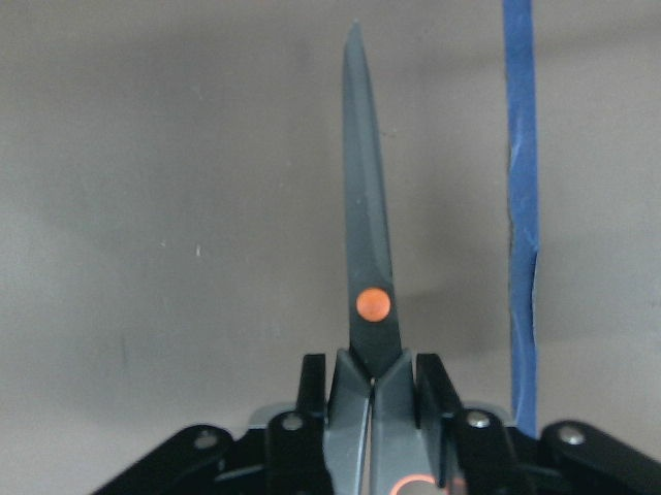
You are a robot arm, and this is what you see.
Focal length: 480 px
By my estimate, pixel x=511, y=374 is 19 centimeters from the camera.
The distance of pixel x=118, y=354 from pixel x=479, y=86 is about 17 centimeters.
From the viewpoint of this photo, pixel x=280, y=132 is 18 centimeters away.
The camera sees pixel x=479, y=86 at a depth of 17 centimeters.
A string stretched from pixel x=463, y=454 to pixel x=511, y=374 would measure 10 centimeters.
The distance separating pixel x=280, y=132 and pixel x=525, y=344 is roughly 13 centimeters.
Looking through the camera, pixel x=118, y=354 is about 19 centimeters away.
As for pixel x=463, y=454 and pixel x=376, y=152, the farther away is pixel x=376, y=152.
